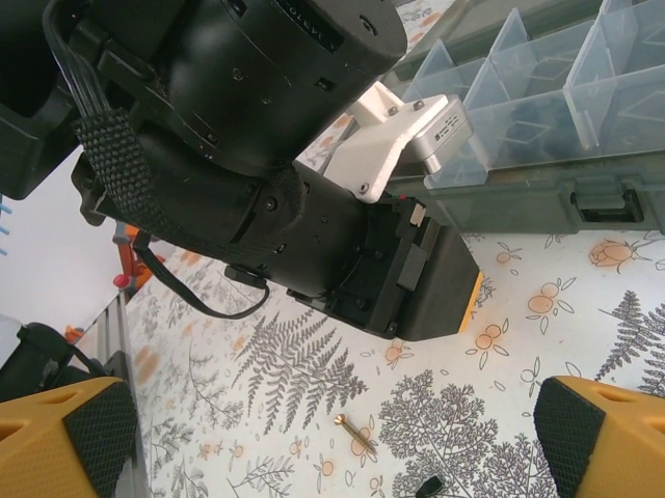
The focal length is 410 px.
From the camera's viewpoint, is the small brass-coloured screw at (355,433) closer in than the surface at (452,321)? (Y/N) N.
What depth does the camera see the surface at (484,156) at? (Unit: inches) 12 inches.
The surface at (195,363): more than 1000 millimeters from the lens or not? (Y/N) N.
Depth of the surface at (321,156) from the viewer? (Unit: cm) 54 centimeters.
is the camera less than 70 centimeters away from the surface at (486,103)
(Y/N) Y.
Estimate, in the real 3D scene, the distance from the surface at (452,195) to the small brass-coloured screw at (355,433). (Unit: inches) 6 inches.
